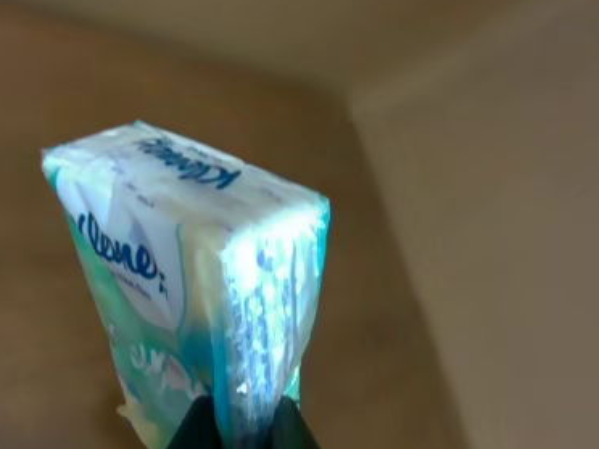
Measure the straight-line distance from the tissue pack located at (187, 264) to the spot at pixel (227, 110). Measure in mm. Roughly is fine.
293 millimetres

How far does the spot at pixel (34, 338) lie from the point of view of this shot? Measure in mm. Roughly is fine.
197 millimetres

What distance is the spot at pixel (364, 348) from the camera at? Measure in mm. Roughly is fine.
391 millimetres

Distance, the spot at pixel (372, 229) to the spot at pixel (364, 348)? Measure in mm. Roughly is fine.
116 millimetres

How far from the camera would you say the tissue pack located at (187, 264) is? Measure in mm. Roughly is fine.
74 millimetres

